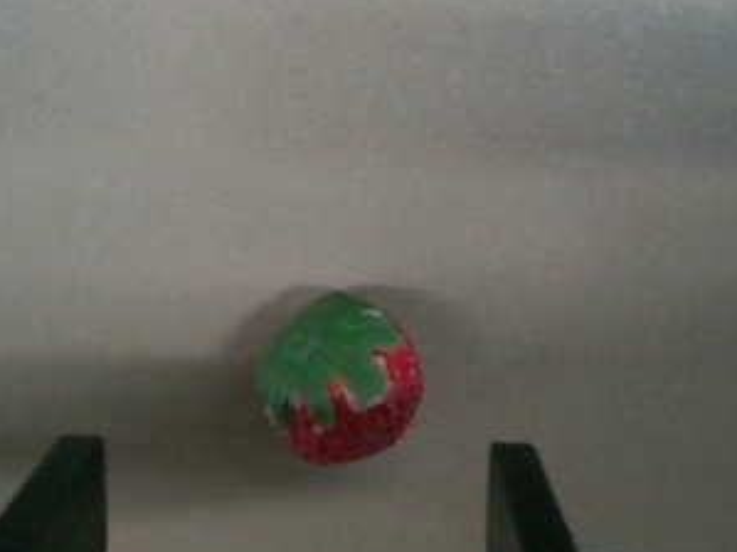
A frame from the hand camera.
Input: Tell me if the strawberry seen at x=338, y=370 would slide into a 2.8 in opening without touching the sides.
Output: yes
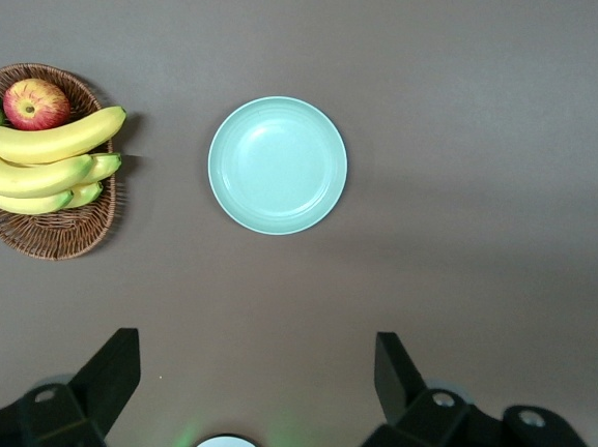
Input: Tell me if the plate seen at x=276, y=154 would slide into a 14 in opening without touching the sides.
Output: yes
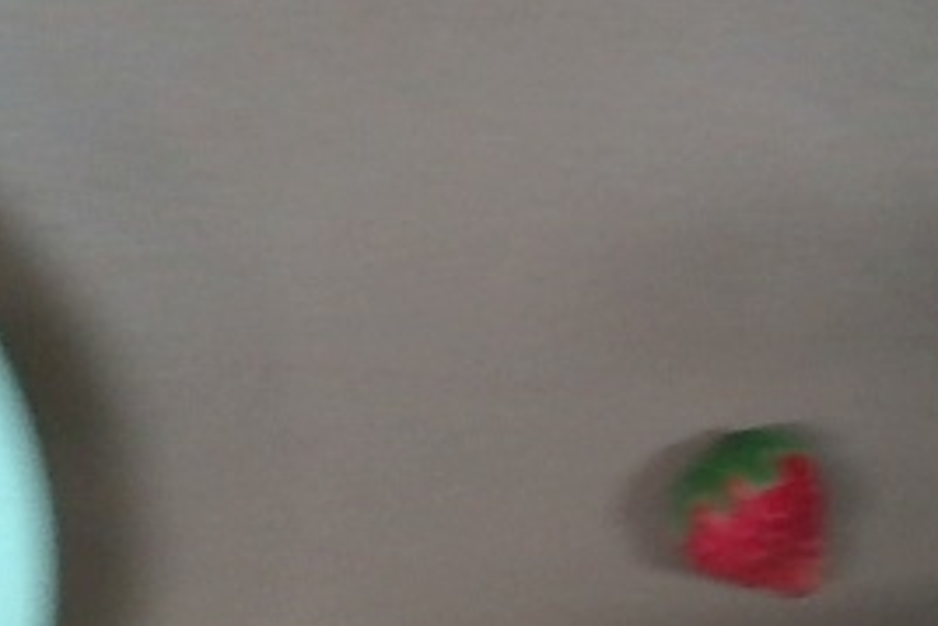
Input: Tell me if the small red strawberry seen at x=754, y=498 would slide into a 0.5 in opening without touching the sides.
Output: no
